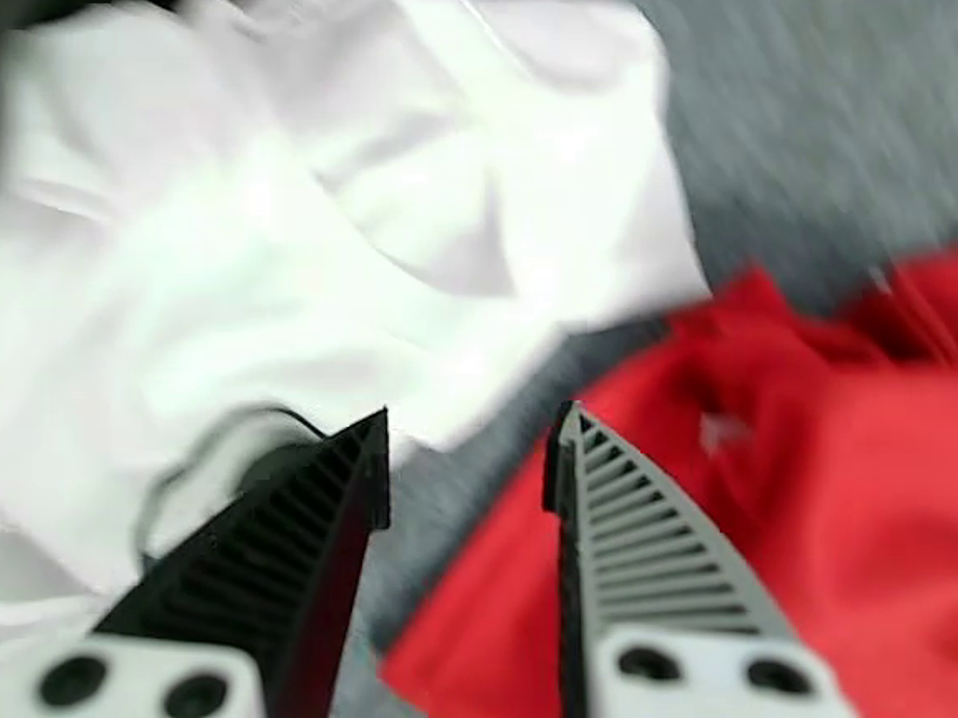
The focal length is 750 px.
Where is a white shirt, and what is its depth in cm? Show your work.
Location: (313, 220)
Edges: (107, 5), (316, 426)
Size in the image = √((316 − 107)² + (426 − 5)²) = 470 px
Physical size ≈ 12.6 cm
Depth = focal length × physical size / size in the image = 750 × 12.6 / 470 = 20.1 cm
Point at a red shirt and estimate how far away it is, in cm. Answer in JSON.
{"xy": [826, 470], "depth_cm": 17.7}
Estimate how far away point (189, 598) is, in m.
0.086
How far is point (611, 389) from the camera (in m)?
0.216
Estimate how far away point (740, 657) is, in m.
0.074
